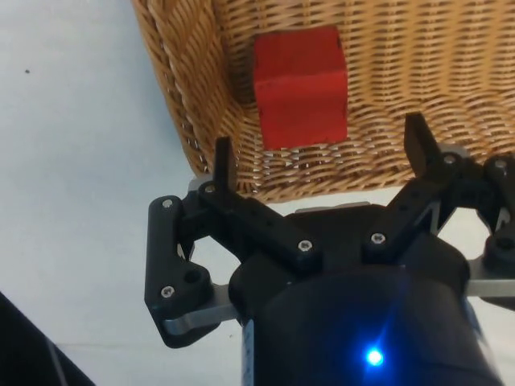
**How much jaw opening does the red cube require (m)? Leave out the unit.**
0.050

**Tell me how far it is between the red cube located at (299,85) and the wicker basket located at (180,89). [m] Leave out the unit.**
0.063

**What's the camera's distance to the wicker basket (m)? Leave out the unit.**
0.261

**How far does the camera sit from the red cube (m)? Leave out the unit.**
0.262

